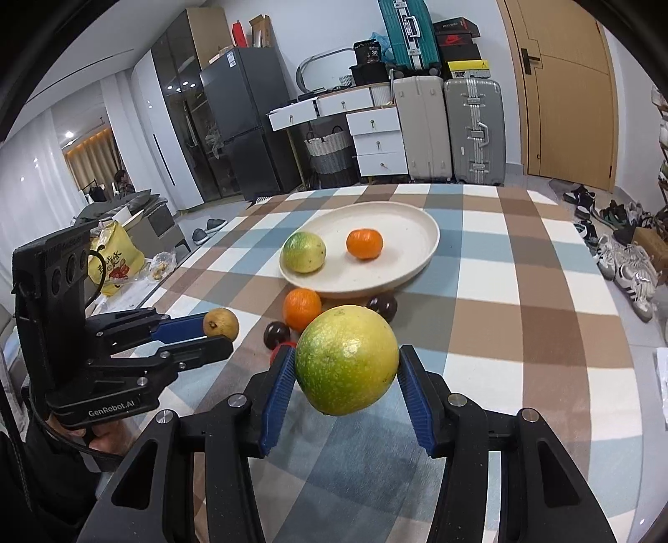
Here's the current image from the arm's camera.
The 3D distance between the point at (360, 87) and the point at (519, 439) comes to 198.2 centimetres.
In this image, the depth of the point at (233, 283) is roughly 37.2 centimetres.
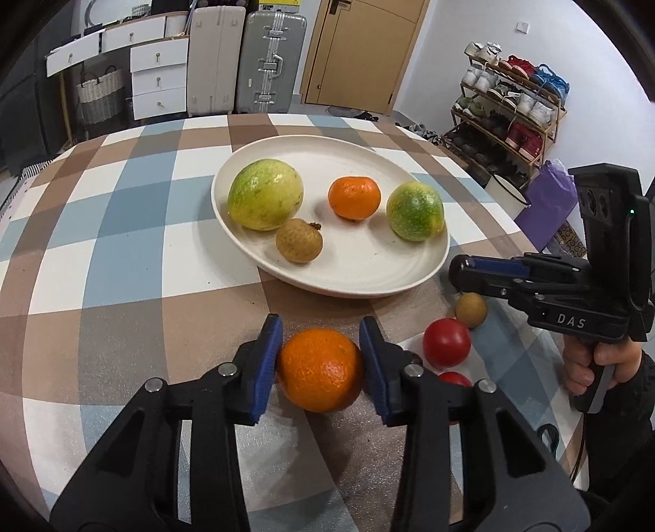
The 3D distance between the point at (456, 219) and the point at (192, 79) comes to 171.1 centimetres.
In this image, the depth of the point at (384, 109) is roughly 238.8 centimetres.
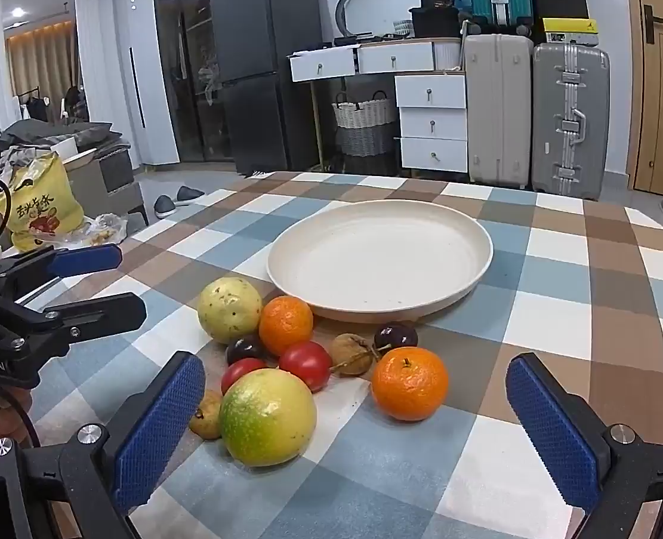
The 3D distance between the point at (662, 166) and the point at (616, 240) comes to 205.4 centimetres.
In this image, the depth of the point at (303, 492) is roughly 17.4 centimetres.
